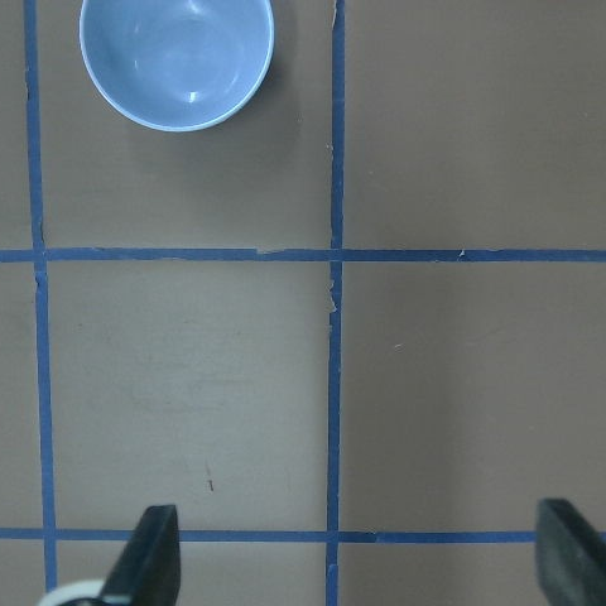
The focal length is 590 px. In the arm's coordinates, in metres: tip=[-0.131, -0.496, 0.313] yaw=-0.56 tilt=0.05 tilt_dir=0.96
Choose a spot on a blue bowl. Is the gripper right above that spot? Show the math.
Blue bowl: pixel (177, 56)
Where the gripper would land: (324, 351)
Error right in the image: about -0.111 m
Error up in the image: about 0.235 m
Image right, in the arm's axes = (cos(yaw), sin(yaw)) = (cos(-0.56), sin(-0.56)) = (0.847, -0.531)
Image up, in the arm's axes = (-sin(yaw), cos(yaw)) = (0.531, 0.847)
Move = error right * image right + error up * image up = -0.111 * (0.847, -0.531) + 0.235 * (0.531, 0.847) = (0.031, 0.258) m
Target = tip + move = (-0.131, -0.496) + (0.031, 0.258) = (-0.100, -0.238) m
Length of the move = sqrt(0.031^2 + 0.258^2) = 0.260 m
Lined up (within 0.02 m)? 0.260 >= 0.02, so no
